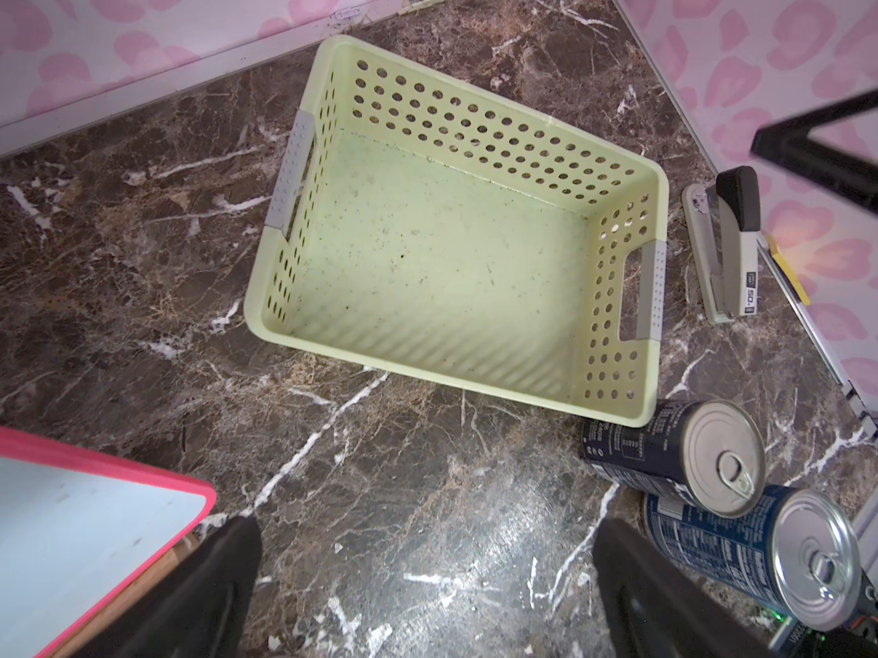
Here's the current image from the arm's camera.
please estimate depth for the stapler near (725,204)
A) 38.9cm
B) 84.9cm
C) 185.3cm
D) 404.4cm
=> A)
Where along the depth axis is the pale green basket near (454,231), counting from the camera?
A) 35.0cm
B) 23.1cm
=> A)
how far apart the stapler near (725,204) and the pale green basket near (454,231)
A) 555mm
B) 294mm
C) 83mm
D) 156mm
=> B)
